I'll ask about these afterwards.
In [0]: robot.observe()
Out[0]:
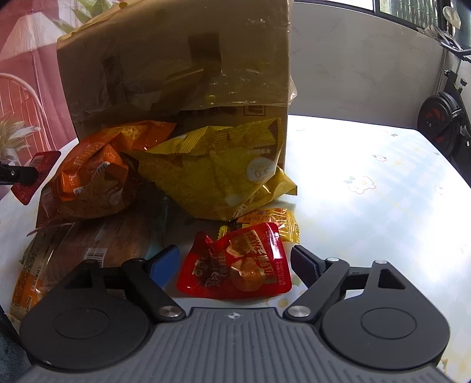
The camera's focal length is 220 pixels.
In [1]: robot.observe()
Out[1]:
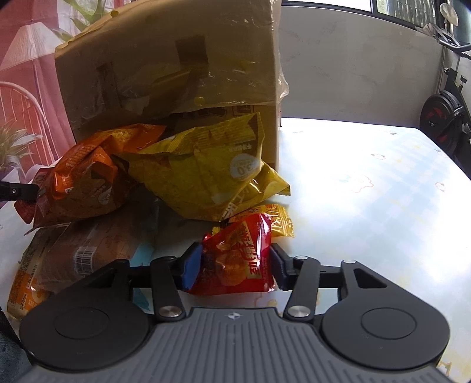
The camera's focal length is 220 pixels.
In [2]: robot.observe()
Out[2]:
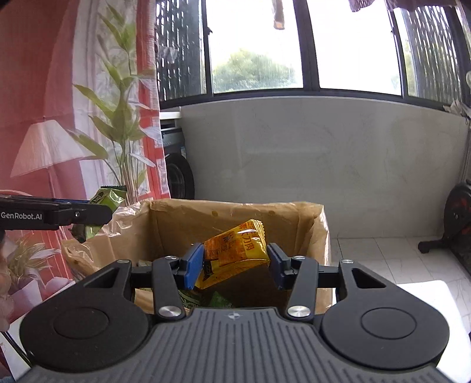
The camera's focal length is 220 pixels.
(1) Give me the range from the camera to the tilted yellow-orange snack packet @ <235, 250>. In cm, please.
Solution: 13 cm from the camera.
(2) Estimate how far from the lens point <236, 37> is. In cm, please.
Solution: Estimated at 132 cm.
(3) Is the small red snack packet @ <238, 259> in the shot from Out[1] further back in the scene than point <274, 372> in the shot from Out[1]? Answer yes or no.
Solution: yes
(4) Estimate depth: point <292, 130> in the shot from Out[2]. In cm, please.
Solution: Close to 133 cm.
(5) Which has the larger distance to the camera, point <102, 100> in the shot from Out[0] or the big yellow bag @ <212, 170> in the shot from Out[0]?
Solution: Point <102, 100> in the shot from Out[0] is farther.
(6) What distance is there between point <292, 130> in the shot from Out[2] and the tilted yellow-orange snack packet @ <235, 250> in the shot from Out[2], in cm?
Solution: I get 133 cm.
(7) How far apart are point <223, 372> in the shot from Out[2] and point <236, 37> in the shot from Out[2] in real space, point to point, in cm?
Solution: I'd say 176 cm.
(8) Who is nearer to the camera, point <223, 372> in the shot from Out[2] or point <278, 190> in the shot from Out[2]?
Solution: point <223, 372> in the shot from Out[2]
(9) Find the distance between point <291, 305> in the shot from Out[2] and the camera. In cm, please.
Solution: I'd say 6 cm.
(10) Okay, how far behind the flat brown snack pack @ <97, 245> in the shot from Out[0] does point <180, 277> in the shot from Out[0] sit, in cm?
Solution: Depth difference is 2 cm.
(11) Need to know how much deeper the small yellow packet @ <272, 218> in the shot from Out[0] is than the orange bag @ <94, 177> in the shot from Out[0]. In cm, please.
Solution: Roughly 7 cm farther from the camera.
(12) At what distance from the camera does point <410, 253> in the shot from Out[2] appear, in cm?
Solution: 113 cm, roughly.
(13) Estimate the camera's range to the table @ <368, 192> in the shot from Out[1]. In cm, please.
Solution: Maybe 22 cm.
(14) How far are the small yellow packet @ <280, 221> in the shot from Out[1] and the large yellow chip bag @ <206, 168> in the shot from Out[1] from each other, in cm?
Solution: Best guess: 6 cm.
